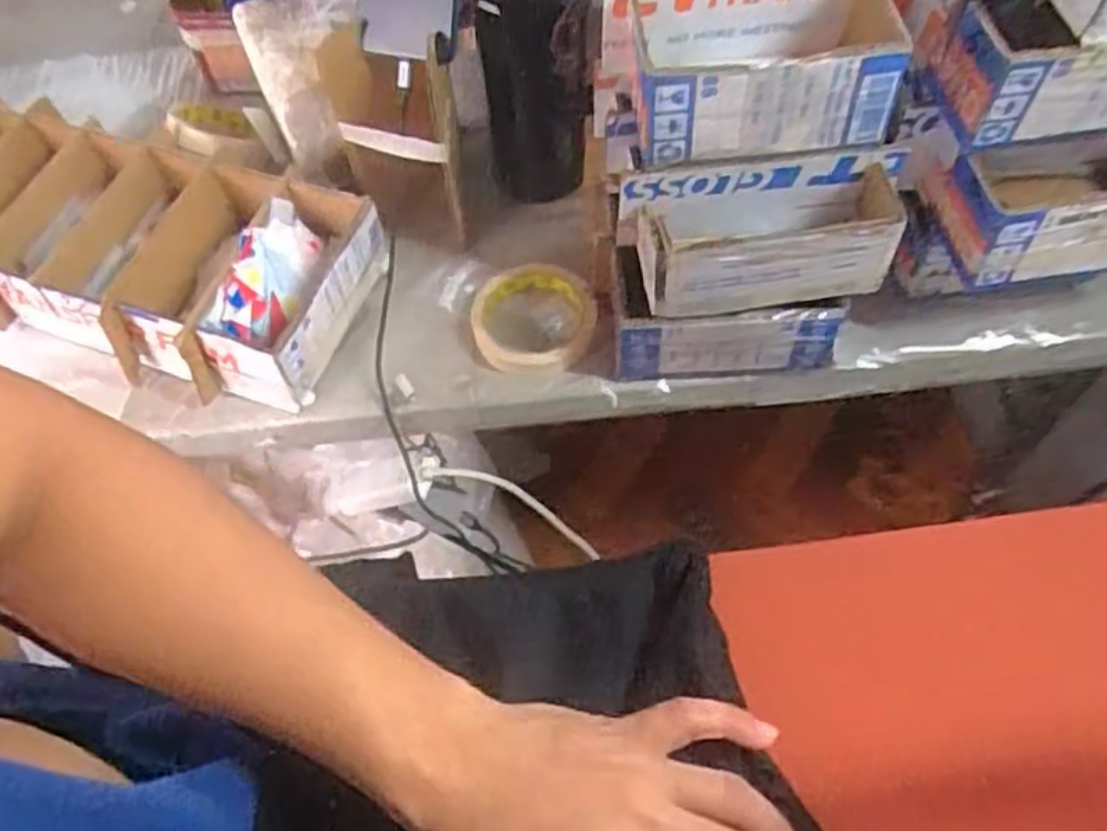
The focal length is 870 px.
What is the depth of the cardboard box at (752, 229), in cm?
56.4
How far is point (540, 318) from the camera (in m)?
0.67
